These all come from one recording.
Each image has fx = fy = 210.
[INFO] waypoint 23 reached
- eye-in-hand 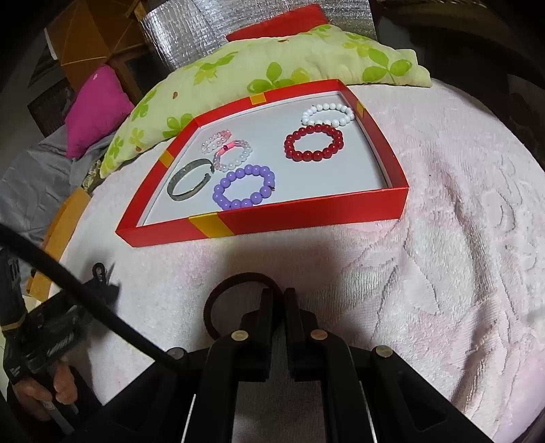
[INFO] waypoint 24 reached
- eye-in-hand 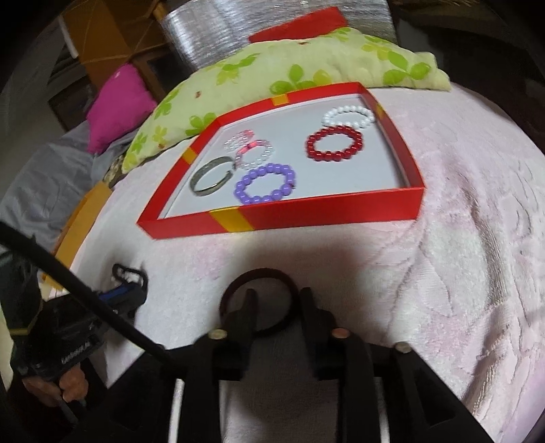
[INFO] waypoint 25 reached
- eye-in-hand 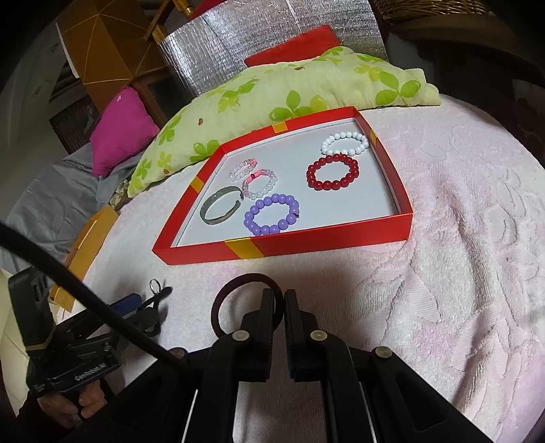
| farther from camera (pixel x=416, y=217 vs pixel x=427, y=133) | pixel x=427, y=133 |
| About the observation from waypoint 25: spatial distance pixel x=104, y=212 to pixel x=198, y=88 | 79.3 centimeters |
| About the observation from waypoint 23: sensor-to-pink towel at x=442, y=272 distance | 10.0 centimeters |
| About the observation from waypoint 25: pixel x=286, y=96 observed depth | 34.8 centimeters |
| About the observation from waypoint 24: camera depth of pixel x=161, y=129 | 42.6 centimeters |
